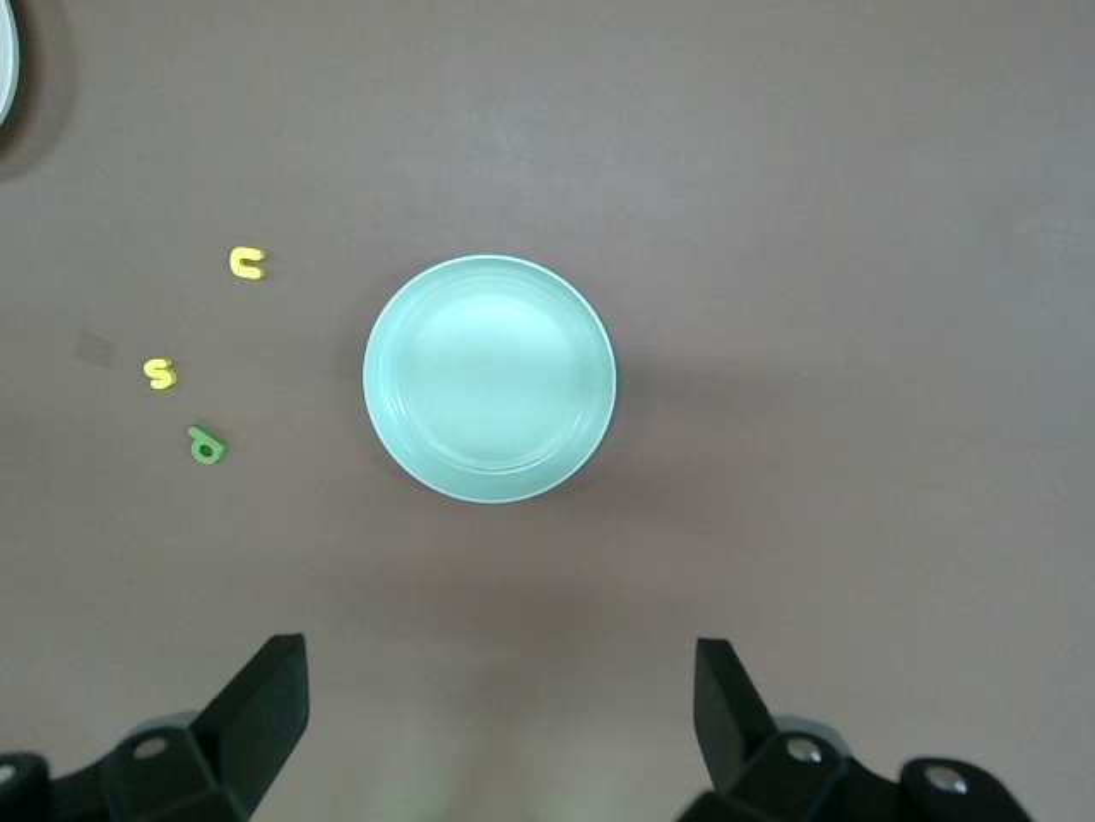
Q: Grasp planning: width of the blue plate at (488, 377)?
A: 19.7 centimetres
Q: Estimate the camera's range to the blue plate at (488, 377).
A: 54.1 centimetres
